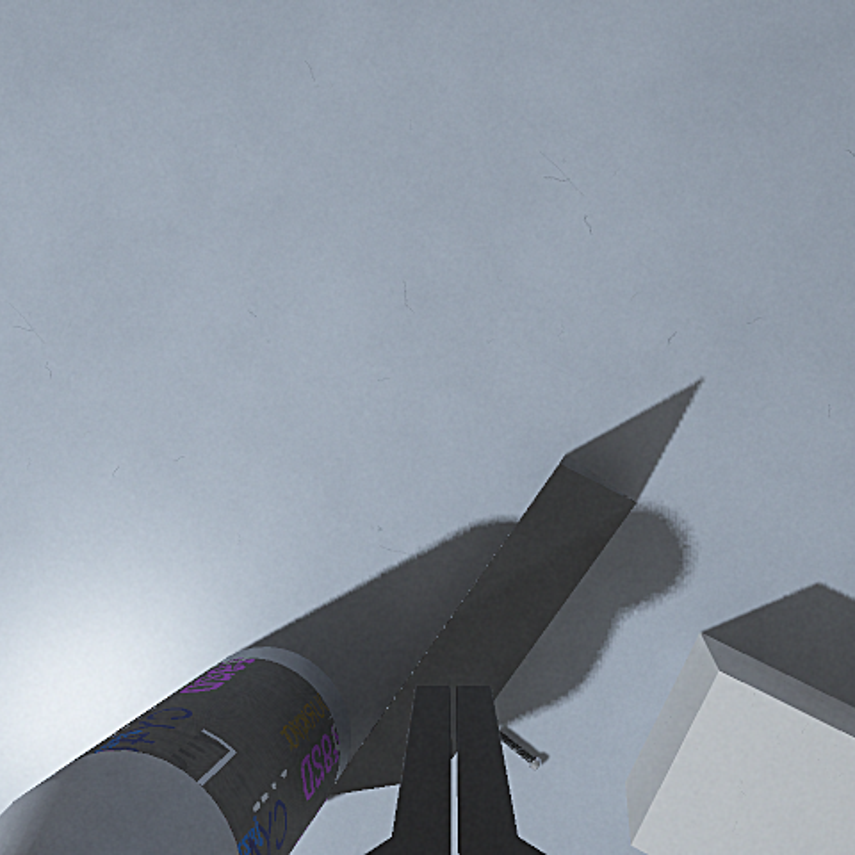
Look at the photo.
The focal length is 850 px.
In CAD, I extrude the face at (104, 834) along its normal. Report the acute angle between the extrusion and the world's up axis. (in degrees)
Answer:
60
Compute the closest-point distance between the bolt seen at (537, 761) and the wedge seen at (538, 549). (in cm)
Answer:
0.7
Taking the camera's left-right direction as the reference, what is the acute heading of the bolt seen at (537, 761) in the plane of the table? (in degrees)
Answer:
36
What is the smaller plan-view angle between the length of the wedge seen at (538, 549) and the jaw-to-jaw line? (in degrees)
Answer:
55
